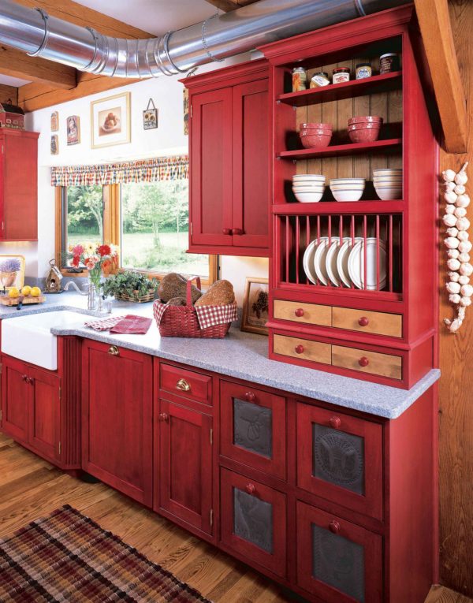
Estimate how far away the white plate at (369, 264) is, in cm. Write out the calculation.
Edges: (367, 237), (367, 290)
Physical span: about 20.4 cm
Span in pixels = 290 - 237 = 53 px
Focal length: about 500 px
Distance = focal length * physical span / span in pixels = 500 * 20.4 / 53 = 192.5 cm
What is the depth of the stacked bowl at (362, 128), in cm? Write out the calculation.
Edges: (347, 128), (380, 128)
Physical span: about 12.8 cm
Span in pixels = 380 - 347 = 33 px
Distance = focal length * physical span / span in pixels = 500 * 12.8 / 33 = 193.9 cm
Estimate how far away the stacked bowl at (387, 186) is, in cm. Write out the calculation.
Edges: (387, 168), (387, 200)
Physical span: about 12.2 cm
Span in pixels = 200 - 168 = 32 px
Distance = focal length * physical span / span in pixels = 500 * 12.2 / 32 = 190.6 cm
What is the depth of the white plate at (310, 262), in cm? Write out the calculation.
Edges: (315, 239), (312, 284)
Physical span: about 19.2 cm
Span in pixels = sqrt((315 - 312)^2 + (284 - 239)^2) = 45 px
Distance = focal length * physical span / span in pixels = 500 * 19.2 / 45 = 213.3 cm
